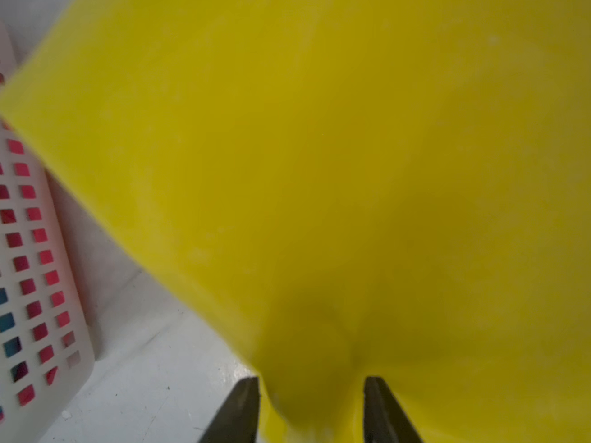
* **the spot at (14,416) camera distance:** 13.1 cm
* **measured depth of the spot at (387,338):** 11.7 cm
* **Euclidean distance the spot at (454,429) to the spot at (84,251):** 19.8 cm
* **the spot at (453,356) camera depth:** 11.1 cm
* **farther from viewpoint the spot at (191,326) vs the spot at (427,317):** the spot at (191,326)
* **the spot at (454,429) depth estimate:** 11.2 cm
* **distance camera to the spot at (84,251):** 17.6 cm
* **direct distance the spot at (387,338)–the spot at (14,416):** 15.6 cm
